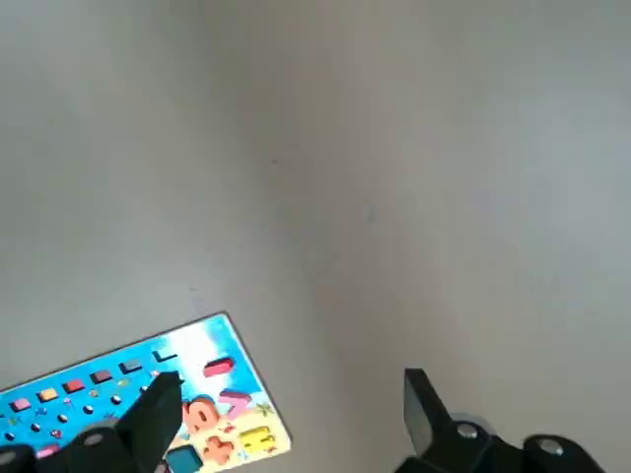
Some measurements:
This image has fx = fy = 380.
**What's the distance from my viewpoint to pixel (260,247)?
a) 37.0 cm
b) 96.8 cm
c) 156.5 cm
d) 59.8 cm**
a)

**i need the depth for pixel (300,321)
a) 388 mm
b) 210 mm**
a)

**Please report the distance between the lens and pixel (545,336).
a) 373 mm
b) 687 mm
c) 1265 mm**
a)

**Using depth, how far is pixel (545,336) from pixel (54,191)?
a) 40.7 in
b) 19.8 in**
b)

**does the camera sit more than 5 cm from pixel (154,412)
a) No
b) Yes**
b)

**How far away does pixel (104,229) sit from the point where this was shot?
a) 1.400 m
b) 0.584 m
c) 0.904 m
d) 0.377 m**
d)

